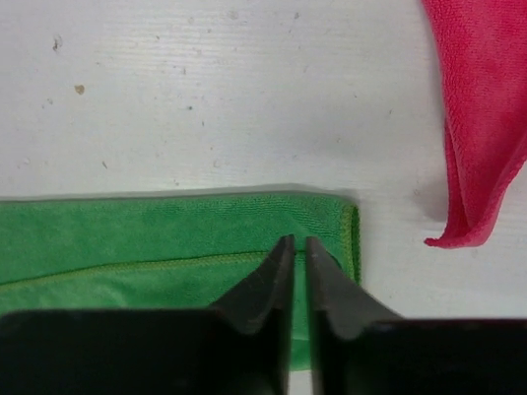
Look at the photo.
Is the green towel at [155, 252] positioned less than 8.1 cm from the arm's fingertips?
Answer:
No.
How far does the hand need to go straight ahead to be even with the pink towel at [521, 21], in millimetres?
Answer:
79 mm.
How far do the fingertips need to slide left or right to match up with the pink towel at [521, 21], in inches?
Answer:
3.7 in to the right.
